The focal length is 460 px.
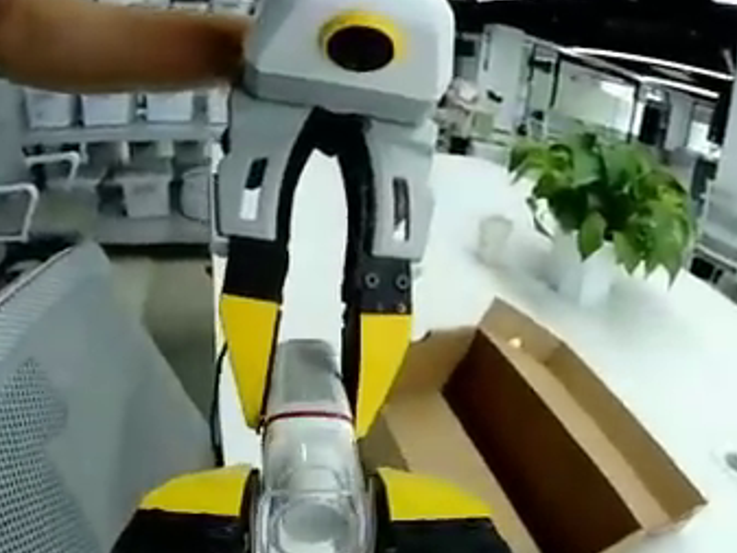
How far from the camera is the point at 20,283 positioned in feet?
0.74

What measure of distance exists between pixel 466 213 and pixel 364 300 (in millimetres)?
1059

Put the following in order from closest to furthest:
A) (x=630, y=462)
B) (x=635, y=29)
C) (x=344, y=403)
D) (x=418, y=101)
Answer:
(x=344, y=403) → (x=418, y=101) → (x=630, y=462) → (x=635, y=29)

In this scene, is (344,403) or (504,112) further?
(504,112)

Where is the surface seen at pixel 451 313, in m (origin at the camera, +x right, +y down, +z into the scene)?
(0.127, 0.057, 0.698)

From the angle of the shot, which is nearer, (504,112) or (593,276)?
(593,276)

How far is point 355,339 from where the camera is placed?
169 mm

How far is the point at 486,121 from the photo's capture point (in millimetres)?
5529

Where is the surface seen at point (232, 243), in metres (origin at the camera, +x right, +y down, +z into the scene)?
(-0.048, -0.012, 0.160)

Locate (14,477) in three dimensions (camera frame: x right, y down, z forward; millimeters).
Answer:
(-175, 107, 168)

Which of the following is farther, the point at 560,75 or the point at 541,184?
the point at 560,75

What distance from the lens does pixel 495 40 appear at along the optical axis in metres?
5.46

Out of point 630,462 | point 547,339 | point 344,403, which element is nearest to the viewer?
point 344,403

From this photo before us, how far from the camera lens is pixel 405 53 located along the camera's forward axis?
14.3cm

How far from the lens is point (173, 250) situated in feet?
8.56

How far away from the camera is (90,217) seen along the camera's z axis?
177.1cm

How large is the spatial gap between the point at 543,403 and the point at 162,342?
69.26 inches

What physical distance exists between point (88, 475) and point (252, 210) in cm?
20.4

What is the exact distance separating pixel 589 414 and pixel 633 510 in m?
0.22

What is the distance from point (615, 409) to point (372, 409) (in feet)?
1.43

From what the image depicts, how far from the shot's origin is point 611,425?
46.5 centimetres

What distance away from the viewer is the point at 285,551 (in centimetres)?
9.8

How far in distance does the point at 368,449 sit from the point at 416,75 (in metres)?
0.32
